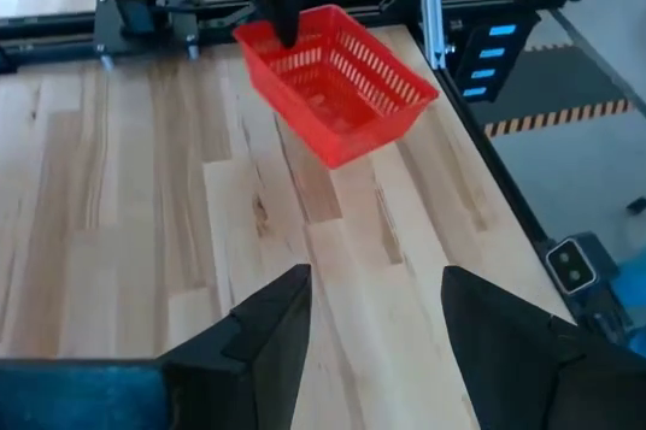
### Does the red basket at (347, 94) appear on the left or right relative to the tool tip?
left

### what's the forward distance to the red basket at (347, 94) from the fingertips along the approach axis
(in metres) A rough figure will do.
0.40

